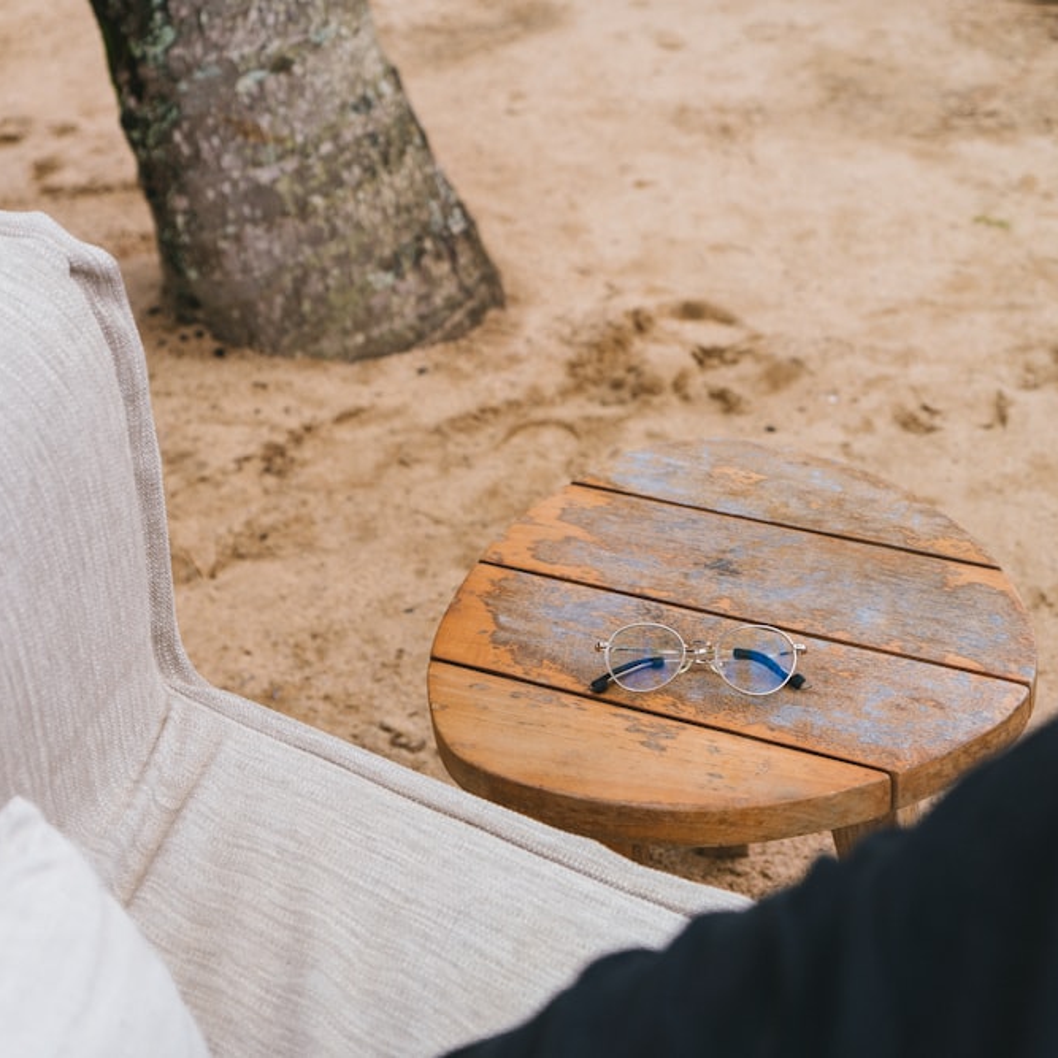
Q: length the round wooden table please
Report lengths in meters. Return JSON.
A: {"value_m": 0.42}
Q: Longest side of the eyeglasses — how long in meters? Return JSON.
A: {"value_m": 0.13}
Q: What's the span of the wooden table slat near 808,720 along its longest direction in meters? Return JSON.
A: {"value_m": 0.39}
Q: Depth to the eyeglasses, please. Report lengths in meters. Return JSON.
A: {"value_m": 1.37}
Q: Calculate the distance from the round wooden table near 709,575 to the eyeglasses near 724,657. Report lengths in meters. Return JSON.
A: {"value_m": 0.09}
